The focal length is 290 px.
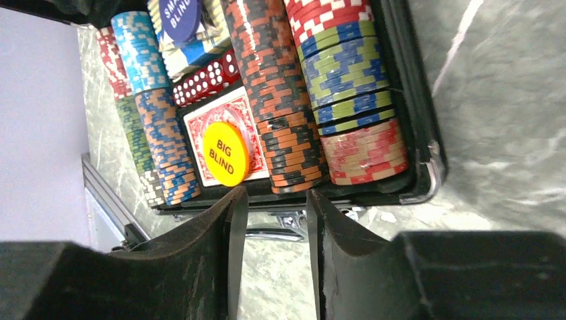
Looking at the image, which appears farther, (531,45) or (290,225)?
(290,225)

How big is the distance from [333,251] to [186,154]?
21.8 centimetres

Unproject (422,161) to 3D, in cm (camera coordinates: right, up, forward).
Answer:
(5.7, -0.1, 12.4)

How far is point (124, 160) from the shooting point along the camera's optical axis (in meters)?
0.431

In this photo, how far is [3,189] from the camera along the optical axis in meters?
0.481

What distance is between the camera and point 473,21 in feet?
0.425

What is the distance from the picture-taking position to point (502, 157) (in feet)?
0.441

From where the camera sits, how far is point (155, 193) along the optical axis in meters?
0.284

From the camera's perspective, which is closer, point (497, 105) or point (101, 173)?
point (497, 105)

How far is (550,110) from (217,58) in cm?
19.8

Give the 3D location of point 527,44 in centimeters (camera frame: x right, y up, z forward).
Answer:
(10.0, 4.8, 12.0)

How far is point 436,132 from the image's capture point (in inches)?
5.13

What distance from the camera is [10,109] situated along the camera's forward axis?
435mm

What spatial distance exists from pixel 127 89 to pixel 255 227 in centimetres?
18.0

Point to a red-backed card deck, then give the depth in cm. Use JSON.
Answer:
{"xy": [201, 119], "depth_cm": 23.5}

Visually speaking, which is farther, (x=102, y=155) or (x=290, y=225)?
(x=102, y=155)

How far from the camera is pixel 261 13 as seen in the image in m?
0.153

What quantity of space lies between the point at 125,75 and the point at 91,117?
0.273 metres
